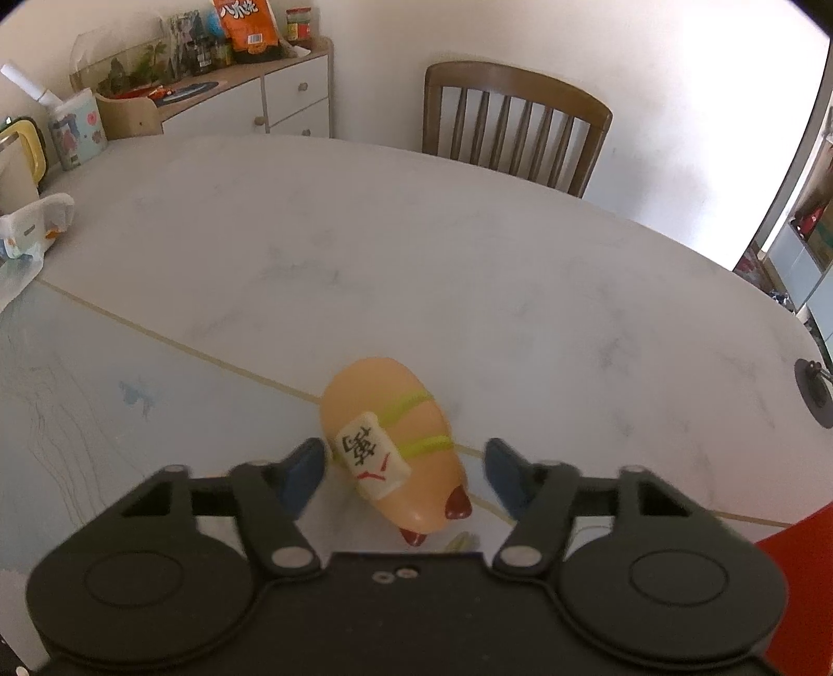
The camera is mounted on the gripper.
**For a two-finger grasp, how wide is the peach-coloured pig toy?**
approx. 0.041 m

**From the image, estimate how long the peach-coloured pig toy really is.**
approx. 0.072 m

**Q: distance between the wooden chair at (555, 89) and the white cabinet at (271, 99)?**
approx. 0.652 m

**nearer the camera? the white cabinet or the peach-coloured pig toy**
the peach-coloured pig toy

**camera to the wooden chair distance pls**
approx. 0.698 m

